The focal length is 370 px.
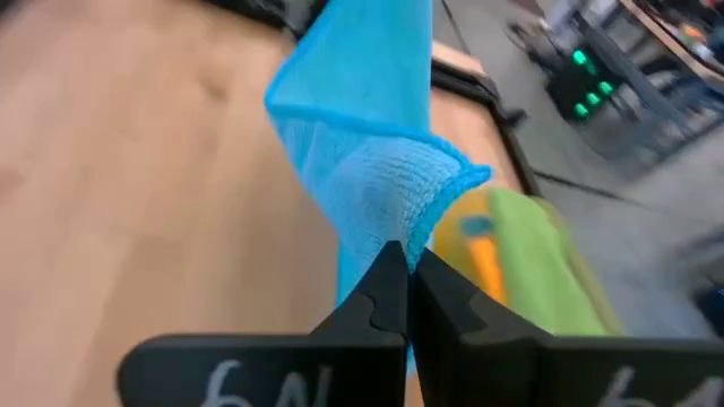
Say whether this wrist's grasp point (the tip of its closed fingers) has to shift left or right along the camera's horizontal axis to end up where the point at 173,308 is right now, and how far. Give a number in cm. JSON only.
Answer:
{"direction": "left", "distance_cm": 16.0}

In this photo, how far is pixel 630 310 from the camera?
2.019 meters

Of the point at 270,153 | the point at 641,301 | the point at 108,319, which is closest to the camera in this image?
the point at 108,319

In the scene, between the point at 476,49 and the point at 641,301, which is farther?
the point at 476,49

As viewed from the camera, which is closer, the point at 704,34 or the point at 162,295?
the point at 162,295

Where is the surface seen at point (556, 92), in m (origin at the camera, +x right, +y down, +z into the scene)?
(1.837, -1.025, 3.371)

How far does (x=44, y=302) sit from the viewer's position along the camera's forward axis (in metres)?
0.263

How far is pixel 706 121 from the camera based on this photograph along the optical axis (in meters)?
2.770

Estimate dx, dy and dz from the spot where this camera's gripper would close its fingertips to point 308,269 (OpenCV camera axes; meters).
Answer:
(-0.060, 0.049, 0.263)

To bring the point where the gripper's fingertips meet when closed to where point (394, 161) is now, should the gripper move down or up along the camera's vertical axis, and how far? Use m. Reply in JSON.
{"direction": "up", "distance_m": 0.033}

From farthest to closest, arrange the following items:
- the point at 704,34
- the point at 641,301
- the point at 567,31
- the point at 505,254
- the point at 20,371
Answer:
the point at 567,31 → the point at 704,34 → the point at 641,301 → the point at 505,254 → the point at 20,371

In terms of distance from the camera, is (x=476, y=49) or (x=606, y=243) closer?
(x=606, y=243)

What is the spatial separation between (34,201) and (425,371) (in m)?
0.360

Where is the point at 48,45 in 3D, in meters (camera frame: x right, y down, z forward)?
(-0.334, -0.170, 0.393)

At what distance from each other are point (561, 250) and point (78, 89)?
0.560 meters

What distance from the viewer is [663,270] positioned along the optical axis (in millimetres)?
2435

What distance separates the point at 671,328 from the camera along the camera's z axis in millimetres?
2061

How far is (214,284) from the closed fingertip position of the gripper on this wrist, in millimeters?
259

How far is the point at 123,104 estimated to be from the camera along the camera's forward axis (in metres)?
0.392

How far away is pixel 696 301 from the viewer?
237.8 cm

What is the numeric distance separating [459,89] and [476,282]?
19.31 inches

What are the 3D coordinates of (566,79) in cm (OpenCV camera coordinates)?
(187.6, -110.7, 327.2)

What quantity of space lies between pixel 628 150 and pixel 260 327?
3762 mm

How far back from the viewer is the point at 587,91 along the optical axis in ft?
10.326

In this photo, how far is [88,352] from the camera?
256mm

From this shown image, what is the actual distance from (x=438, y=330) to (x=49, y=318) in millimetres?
310

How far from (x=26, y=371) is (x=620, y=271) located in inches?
106.37
